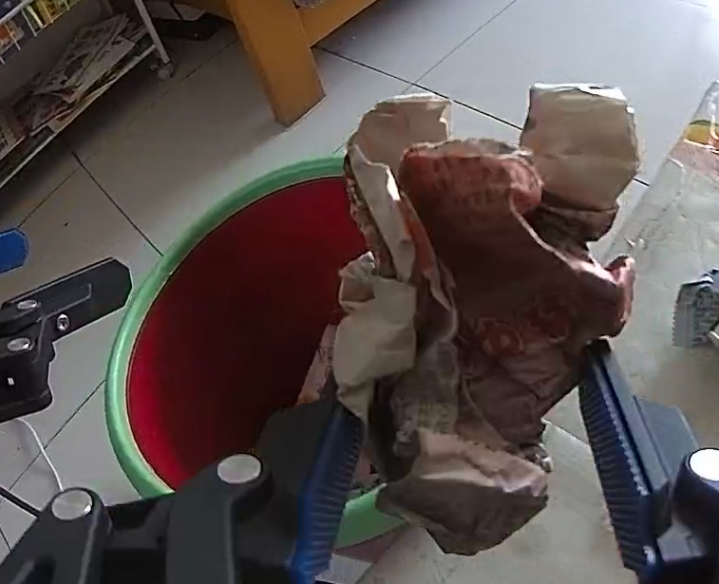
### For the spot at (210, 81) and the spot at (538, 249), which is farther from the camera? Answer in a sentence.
My answer is the spot at (210, 81).

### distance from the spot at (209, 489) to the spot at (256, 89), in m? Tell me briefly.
About 1.29 m apart.

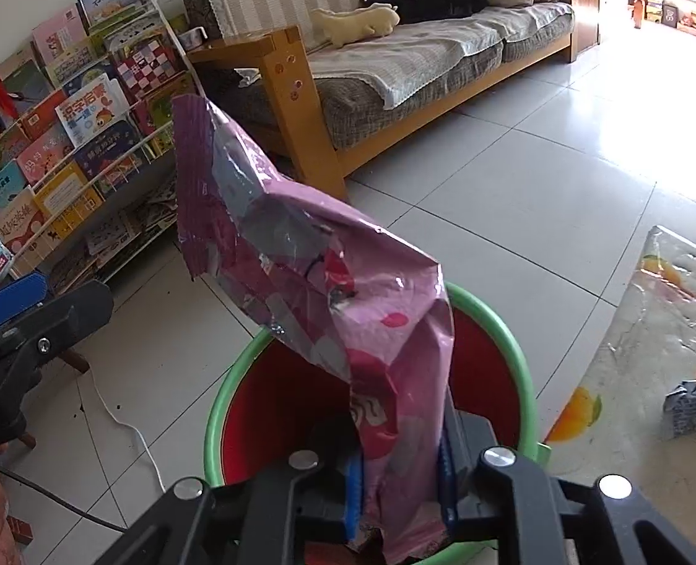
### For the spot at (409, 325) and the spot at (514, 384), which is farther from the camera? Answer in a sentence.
My answer is the spot at (514, 384).

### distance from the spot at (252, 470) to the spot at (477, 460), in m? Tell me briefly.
About 0.27 m apart.

